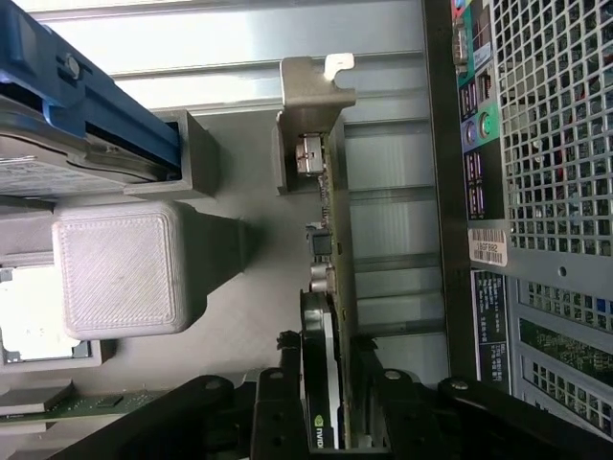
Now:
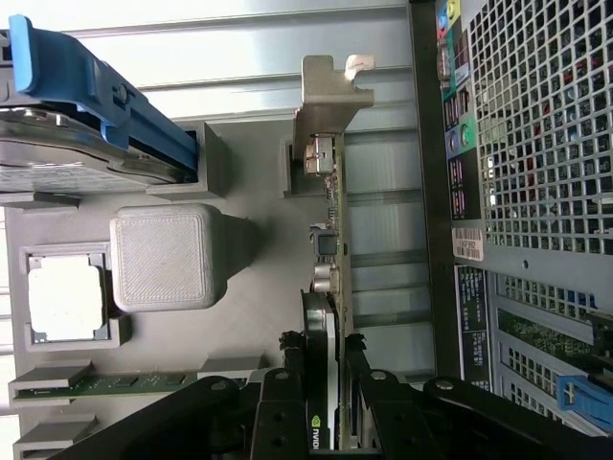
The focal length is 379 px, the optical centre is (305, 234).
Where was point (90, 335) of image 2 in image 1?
[68, 353]
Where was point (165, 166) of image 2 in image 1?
[141, 161]
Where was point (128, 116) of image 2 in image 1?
[82, 96]
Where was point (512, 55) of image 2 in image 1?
[547, 25]
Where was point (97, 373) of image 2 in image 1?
[78, 393]
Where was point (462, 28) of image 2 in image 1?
[482, 4]
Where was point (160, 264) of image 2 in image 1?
[115, 282]
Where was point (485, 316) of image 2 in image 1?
[504, 327]
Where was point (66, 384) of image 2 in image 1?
[41, 409]
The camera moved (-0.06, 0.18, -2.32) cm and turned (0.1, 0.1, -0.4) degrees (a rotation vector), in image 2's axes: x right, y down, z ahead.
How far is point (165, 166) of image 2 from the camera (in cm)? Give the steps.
Same point in image 1: (141, 161)
Lens distortion: small
Corrected for the turn = (141, 161) rotated by (-0.1, -0.1, 0.4) degrees = (141, 160)
Parallax in x = 141 − 165 = -24 px
Pixels from centre = 141 − 305 = -164 px
Depth = (focal length × move right − pixels from centre × move ahead) ÷ parallax = (379 × (-0.06) − (-164) × (-2.32)) ÷ (-24) = (-22.74 − 380.48) ÷ (-24) = -403.22 ÷ (-24) = 16.8 cm
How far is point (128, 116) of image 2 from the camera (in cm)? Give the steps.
Same point in image 1: (82, 96)
Lens distortion: small
Corrected for the turn = (82, 96) rotated by (-0.1, -0.1, 0.4) degrees = (82, 95)
Parallax in x = 82 − 128 = -46 px
Pixels from centre = 82 − 305 = -223 px
Depth = (focal length × move right − pixels from centre × move ahead) ÷ parallax = (379 × (-0.06) − (-223) × (-2.32)) ÷ (-46) = (-22.74 − 517.36) ÷ (-46) = -540.1 ÷ (-46) = 11.7 cm
